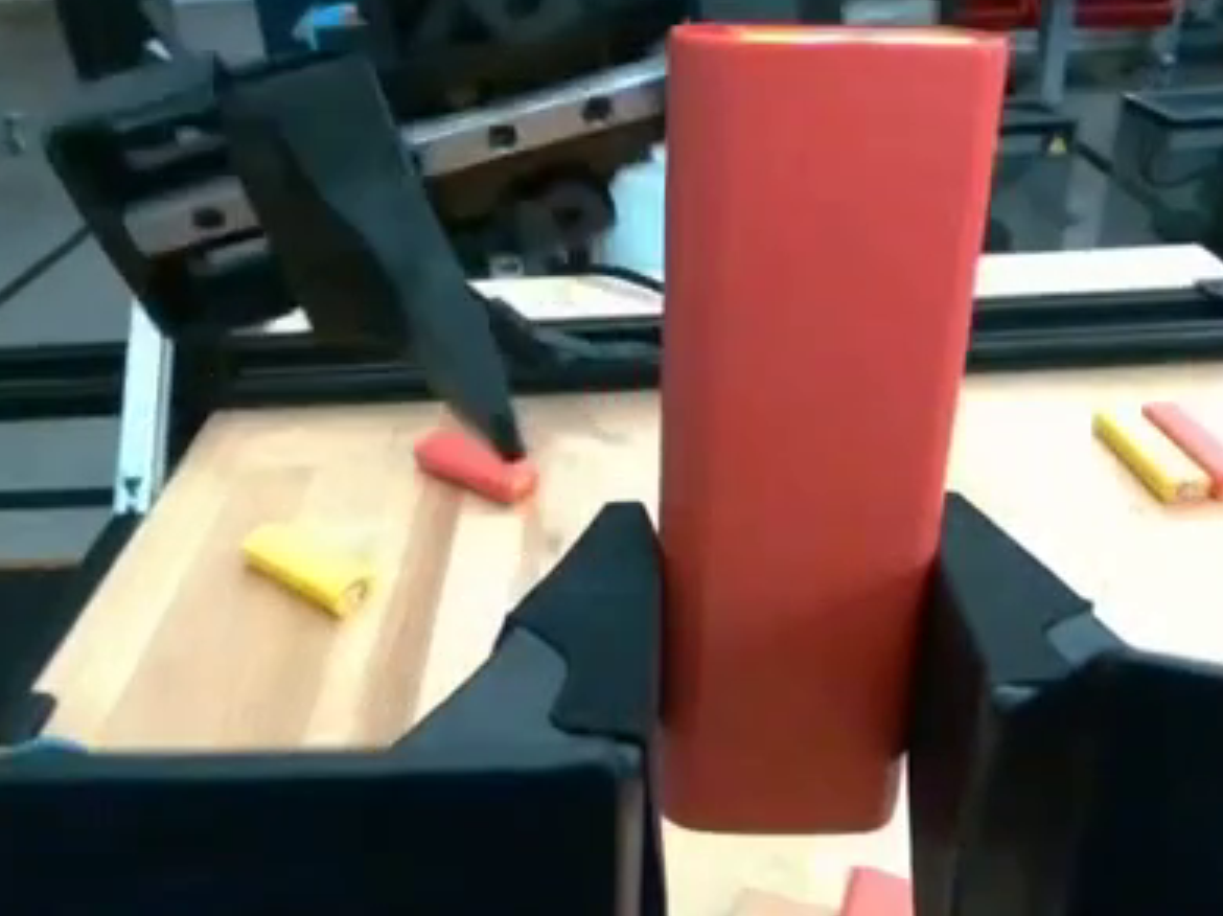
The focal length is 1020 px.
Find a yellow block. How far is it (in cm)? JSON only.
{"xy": [1168, 472], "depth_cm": 53.2}
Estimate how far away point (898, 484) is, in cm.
8.5
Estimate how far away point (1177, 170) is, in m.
2.186
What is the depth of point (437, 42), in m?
0.193
